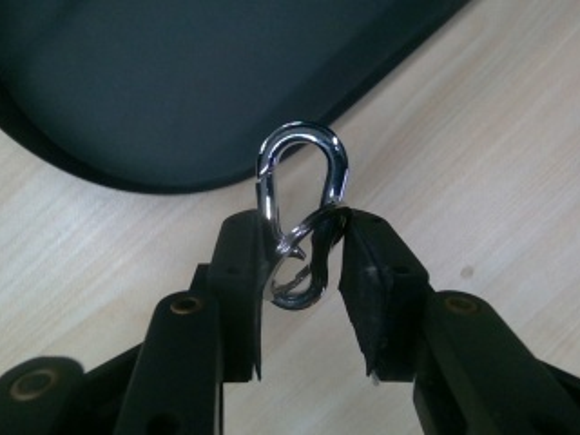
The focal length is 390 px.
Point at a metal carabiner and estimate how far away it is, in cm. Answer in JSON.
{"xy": [298, 133], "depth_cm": 9.6}
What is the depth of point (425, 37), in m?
0.168
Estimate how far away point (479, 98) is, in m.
0.176
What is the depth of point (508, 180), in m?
0.183
